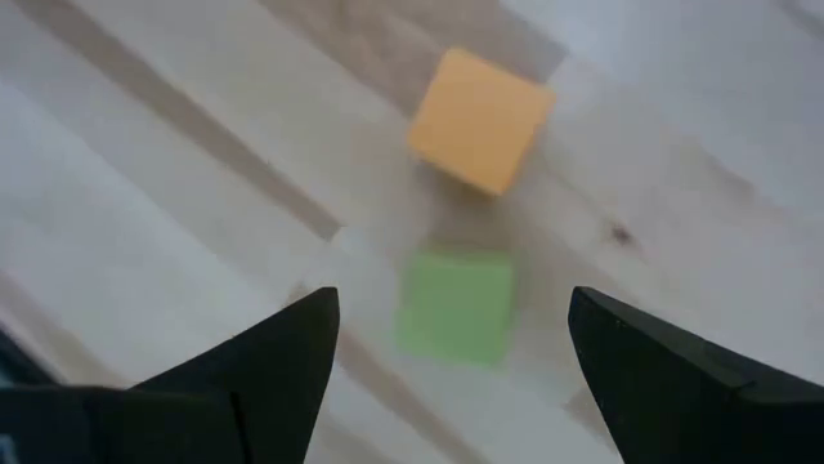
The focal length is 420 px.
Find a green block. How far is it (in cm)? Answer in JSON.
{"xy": [453, 315], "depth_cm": 10.9}
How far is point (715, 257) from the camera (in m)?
0.12
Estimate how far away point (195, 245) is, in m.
0.15
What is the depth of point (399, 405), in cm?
14.8
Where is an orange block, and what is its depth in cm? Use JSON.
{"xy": [484, 108], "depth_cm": 10.1}
